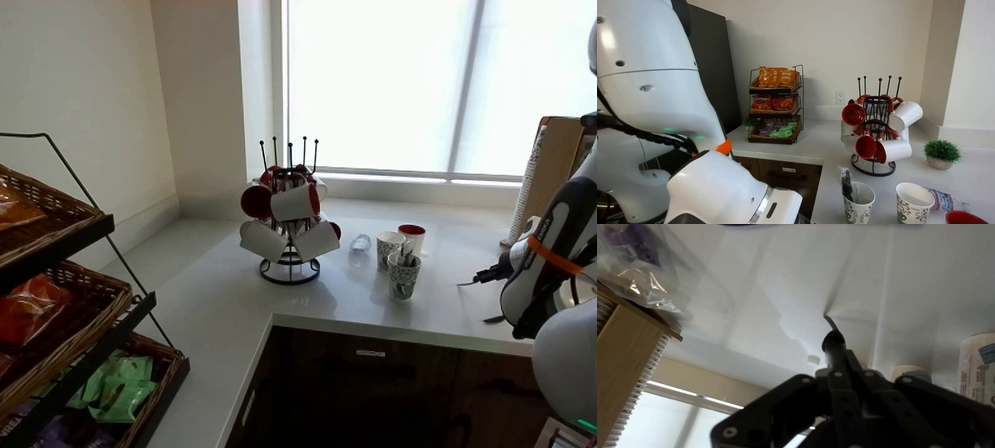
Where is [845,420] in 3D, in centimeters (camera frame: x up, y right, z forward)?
(-3.0, 1.7, 8.2)

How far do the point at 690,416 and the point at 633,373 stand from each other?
0.639 meters

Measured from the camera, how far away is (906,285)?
21.4cm

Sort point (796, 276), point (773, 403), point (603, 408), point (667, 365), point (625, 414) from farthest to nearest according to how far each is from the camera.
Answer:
1. point (667, 365)
2. point (625, 414)
3. point (603, 408)
4. point (796, 276)
5. point (773, 403)

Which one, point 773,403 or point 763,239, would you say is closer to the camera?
point 773,403

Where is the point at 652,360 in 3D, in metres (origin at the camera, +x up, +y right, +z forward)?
(-0.047, -0.278, 0.439)

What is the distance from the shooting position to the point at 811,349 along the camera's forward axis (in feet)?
1.435

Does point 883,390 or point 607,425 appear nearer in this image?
point 883,390

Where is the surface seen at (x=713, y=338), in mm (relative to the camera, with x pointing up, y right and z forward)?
(-3, -196, 530)

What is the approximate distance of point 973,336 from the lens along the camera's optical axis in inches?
10.19

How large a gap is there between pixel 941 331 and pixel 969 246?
0.433 feet

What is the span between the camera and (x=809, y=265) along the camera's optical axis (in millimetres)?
221

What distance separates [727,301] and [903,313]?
239 millimetres

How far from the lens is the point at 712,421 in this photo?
966 millimetres

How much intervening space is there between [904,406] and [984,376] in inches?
7.86

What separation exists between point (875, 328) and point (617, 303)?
39.7 centimetres

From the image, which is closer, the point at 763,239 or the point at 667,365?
the point at 763,239

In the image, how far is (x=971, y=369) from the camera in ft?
0.795

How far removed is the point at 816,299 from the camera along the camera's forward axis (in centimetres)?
27.4

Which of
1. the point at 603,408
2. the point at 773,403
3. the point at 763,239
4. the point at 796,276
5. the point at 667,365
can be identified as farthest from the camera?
the point at 667,365

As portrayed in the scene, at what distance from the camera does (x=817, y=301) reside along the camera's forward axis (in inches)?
10.93

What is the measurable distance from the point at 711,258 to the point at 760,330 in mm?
180

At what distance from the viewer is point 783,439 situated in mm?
103
